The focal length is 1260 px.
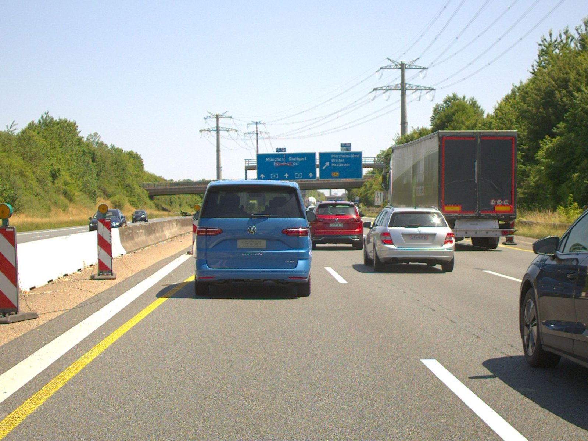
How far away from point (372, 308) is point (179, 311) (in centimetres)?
275

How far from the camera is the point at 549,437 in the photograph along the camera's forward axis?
27.1 feet

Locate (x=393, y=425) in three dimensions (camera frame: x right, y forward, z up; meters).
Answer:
(0.68, 8.61, -1.39)

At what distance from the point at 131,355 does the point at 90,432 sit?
13.7ft

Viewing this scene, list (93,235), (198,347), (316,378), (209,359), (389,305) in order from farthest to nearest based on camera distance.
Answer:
(93,235) > (389,305) > (198,347) > (209,359) > (316,378)

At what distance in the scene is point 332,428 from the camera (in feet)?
27.8

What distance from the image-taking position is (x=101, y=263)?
30.0 meters

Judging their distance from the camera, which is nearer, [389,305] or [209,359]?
[209,359]

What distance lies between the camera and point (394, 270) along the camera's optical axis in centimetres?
2783

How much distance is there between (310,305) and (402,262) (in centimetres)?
910

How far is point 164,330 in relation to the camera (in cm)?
1482

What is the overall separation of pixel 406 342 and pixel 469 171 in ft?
89.2

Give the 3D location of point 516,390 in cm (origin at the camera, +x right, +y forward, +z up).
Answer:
(183, 1037, -139)

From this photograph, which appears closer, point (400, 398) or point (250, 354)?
point (400, 398)

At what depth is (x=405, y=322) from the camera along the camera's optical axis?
16.1 metres

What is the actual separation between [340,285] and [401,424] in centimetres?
1426

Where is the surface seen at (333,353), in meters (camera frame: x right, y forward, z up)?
(0.40, 12.68, -1.33)

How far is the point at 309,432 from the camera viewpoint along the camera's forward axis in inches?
331

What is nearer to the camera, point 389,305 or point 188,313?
point 188,313

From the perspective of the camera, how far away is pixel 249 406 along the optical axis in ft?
30.6

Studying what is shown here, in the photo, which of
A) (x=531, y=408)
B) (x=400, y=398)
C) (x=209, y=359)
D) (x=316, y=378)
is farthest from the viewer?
(x=209, y=359)

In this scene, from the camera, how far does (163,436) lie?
8220 mm

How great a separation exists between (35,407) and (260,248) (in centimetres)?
1028
